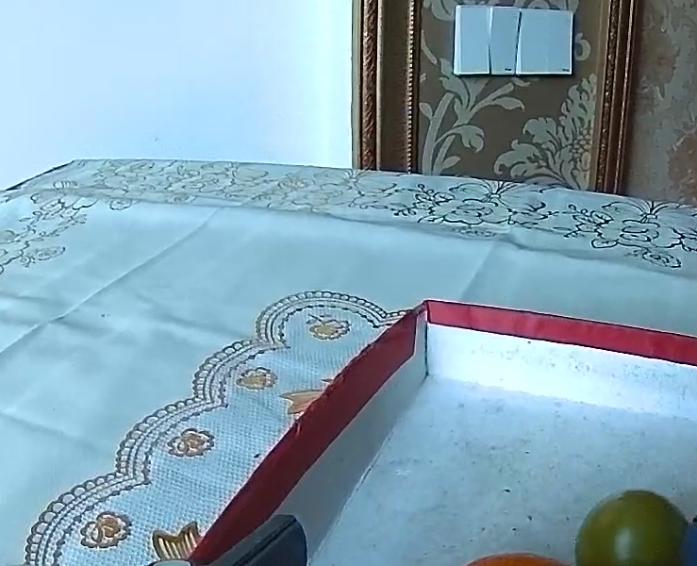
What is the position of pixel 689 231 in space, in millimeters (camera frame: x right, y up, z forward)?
(240, 41, 461)

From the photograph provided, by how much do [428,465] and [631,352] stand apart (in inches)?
3.59

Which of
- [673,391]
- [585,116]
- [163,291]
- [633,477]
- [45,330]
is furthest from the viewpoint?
[585,116]

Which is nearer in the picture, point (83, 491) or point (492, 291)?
point (83, 491)

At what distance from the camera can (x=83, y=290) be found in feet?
1.34

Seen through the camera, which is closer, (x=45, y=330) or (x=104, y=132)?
(x=45, y=330)

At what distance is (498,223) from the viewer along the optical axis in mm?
483

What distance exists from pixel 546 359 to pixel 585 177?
30.98 inches

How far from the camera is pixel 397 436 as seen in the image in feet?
0.86

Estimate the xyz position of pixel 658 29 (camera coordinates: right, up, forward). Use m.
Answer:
(0.468, 0.414, 0.990)

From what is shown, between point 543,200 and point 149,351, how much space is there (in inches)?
12.82

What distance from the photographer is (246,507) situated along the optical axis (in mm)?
190

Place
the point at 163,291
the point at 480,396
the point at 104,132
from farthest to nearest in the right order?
the point at 104,132, the point at 163,291, the point at 480,396

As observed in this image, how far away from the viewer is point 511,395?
10.93 inches

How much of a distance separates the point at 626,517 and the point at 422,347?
0.420ft

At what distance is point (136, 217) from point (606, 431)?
15.46 inches

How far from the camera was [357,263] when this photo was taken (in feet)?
1.38

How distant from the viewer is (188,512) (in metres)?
0.23

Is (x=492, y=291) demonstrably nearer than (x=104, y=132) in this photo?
Yes

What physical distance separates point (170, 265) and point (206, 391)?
0.498 ft

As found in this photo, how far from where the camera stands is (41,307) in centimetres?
38.8

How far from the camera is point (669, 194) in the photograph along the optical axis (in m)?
1.12

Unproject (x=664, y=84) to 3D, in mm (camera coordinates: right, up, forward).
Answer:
(493, 333, 1030)
